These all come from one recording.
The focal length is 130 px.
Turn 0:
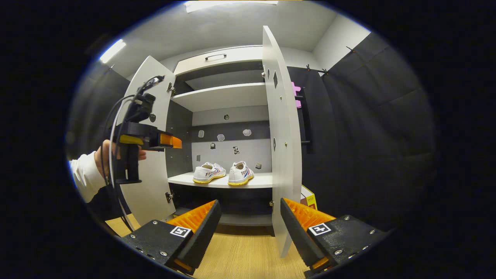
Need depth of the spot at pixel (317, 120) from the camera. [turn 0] I'd say 87.5 centimeters.
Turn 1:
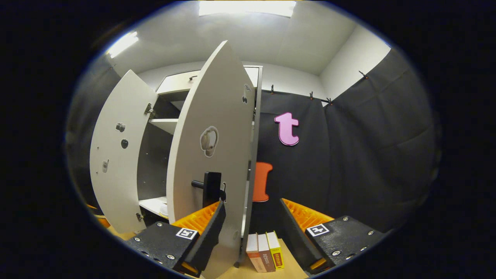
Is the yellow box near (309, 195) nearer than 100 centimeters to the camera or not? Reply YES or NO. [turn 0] YES.
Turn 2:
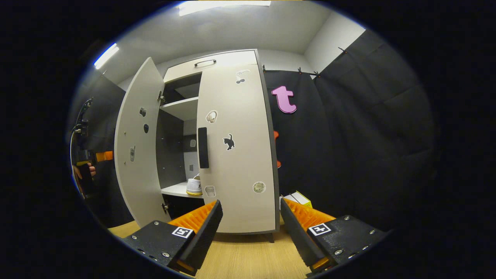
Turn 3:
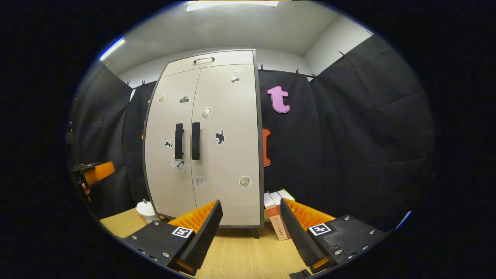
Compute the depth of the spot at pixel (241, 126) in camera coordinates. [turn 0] The depth is 76.4 centimeters.
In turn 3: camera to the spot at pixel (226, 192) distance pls Roughly 41.5 centimeters from the viewpoint.
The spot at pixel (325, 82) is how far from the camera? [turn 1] It's 153.9 centimeters away.
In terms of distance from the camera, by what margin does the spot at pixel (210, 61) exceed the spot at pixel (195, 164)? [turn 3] The spot at pixel (210, 61) is 7.0 centimeters farther back.
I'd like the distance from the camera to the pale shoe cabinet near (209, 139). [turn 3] It's roughly 43.1 centimeters from the lens.
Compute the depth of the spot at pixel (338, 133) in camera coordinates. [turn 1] Roughly 77.6 centimeters from the viewpoint.
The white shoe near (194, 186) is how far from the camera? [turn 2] It's 43.7 centimeters away.
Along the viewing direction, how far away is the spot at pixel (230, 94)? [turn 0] Its depth is about 57.4 centimeters.
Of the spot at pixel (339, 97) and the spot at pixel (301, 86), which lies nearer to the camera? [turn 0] Pretty sure it's the spot at pixel (339, 97).
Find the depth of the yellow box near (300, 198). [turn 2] Its depth is about 51.1 centimeters.
